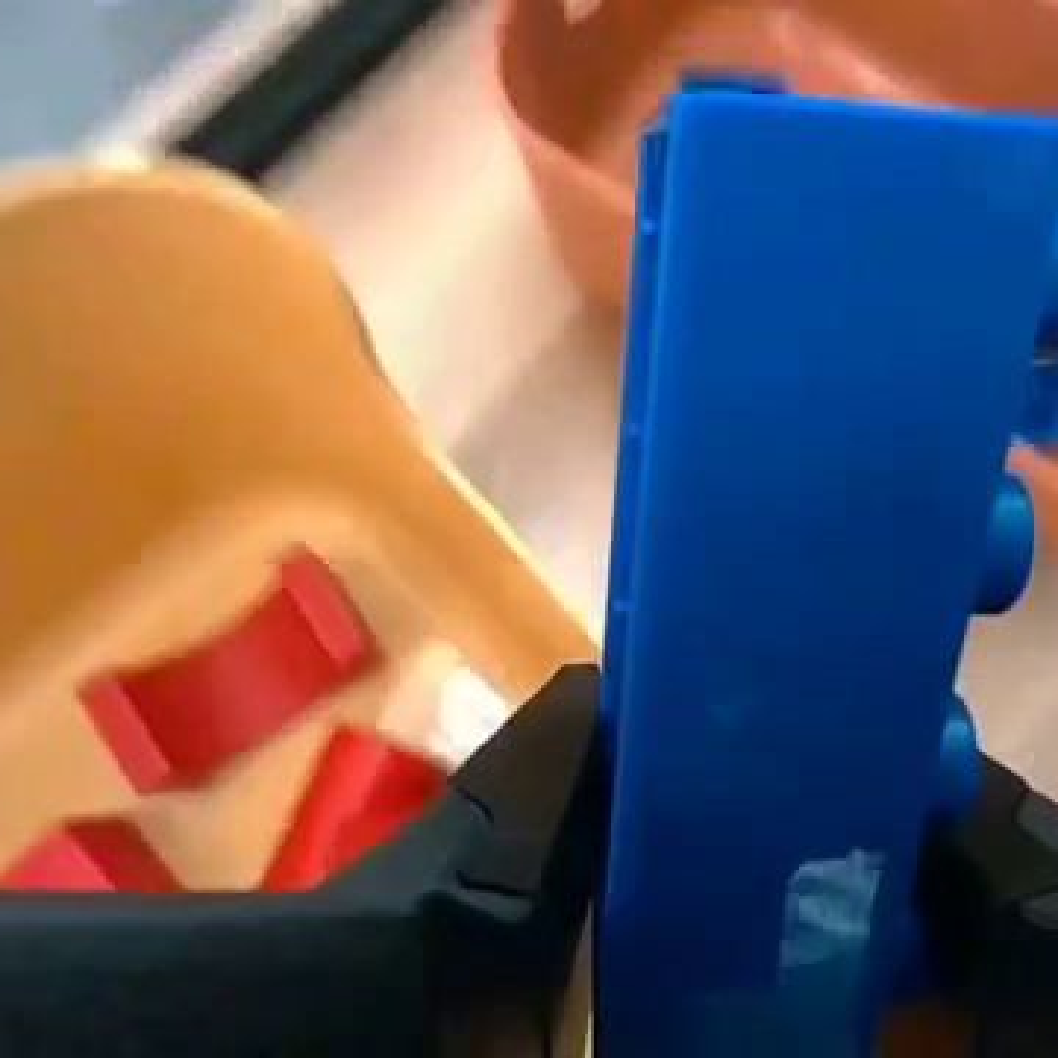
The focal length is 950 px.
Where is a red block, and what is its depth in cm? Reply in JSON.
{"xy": [183, 709], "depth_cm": 23.1}
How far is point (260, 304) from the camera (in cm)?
17.8
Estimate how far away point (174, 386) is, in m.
0.201
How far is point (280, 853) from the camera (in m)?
0.213
